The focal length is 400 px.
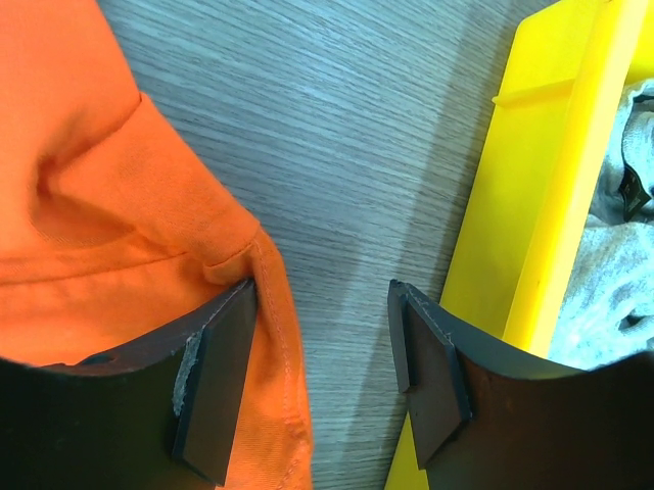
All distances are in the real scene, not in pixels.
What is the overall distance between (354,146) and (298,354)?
0.288 ft

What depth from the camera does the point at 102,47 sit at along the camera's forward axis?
0.12 m

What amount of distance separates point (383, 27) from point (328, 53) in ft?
0.10

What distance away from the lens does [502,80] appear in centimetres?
19.6

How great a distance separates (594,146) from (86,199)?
16.8 centimetres

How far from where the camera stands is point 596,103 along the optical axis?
13.6cm

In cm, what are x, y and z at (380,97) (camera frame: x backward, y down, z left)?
(-16.8, -6.2, -2.2)

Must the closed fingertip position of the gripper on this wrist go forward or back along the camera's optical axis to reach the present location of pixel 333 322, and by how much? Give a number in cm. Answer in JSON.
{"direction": "forward", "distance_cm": 2.3}

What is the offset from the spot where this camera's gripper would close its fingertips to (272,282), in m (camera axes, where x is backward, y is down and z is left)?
(-0.001, -0.004, 0.018)

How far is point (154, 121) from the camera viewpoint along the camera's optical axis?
129 millimetres

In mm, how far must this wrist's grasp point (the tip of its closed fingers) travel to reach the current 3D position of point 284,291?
15

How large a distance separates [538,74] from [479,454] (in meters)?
0.16

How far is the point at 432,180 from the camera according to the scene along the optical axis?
18.6 centimetres

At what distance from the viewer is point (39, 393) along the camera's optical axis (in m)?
0.04

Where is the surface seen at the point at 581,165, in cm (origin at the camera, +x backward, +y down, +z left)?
(-13.6, -2.7, -8.7)

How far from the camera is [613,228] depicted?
169 millimetres

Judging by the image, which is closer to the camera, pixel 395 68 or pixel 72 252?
pixel 72 252

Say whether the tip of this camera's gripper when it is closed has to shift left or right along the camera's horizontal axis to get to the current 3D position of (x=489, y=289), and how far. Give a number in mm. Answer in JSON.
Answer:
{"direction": "right", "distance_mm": 70}

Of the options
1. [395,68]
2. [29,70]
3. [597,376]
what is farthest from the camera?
[395,68]

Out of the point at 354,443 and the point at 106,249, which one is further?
the point at 354,443

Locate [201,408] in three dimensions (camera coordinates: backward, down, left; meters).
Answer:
(-0.091, 0.037, 0.029)

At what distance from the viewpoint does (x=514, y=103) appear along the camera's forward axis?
177 millimetres

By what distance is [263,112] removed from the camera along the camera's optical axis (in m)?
0.15

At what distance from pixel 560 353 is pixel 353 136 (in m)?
0.12

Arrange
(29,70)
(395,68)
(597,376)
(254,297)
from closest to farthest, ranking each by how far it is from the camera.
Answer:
(597,376)
(29,70)
(254,297)
(395,68)

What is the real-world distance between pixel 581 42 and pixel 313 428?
19.2cm

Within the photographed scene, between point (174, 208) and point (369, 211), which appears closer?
point (174, 208)
